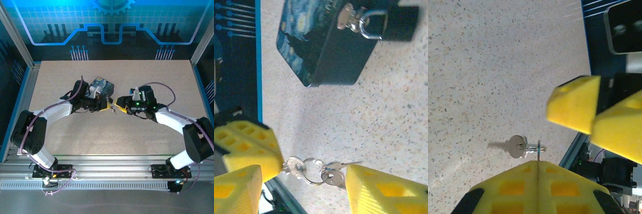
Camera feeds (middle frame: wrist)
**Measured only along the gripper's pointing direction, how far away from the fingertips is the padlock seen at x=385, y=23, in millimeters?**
117

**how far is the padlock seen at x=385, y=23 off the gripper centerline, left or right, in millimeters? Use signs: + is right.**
79

